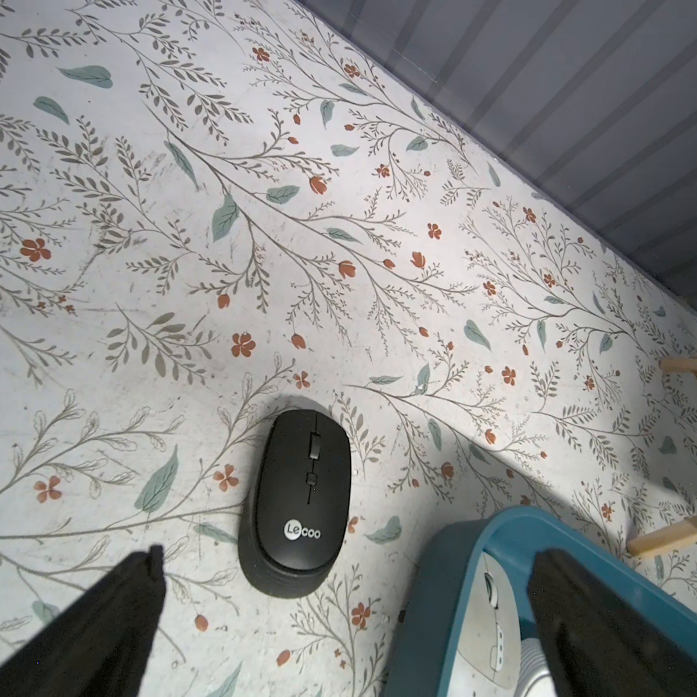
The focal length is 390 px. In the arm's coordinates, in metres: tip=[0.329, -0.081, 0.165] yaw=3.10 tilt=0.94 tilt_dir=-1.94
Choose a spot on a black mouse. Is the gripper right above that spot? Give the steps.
Black mouse: at (297, 502)
Where the gripper would land: (239, 544)
Offset right in the picture ≈ 0.027 m
Offset up in the picture ≈ 0.019 m
Picture right, in the arm's axes = (cos(yaw), sin(yaw)) = (cos(3.10), sin(3.10)) = (-0.999, 0.042)
Picture up, in the arm's axes = (-sin(yaw), cos(yaw)) = (-0.042, -0.999)
Move = offset right × picture right + offset up × picture up = 0.027 × (-0.999, 0.042) + 0.019 × (-0.042, -0.999) = (-0.028, -0.018) m
Target = tip + move = (0.329, -0.081) + (-0.028, -0.018) = (0.301, -0.099) m
Length of the move = √((-0.028)² + (-0.018)²) = 0.033 m
Lined up (within 0.02 m)? 0.033 ≥ 0.02, so no
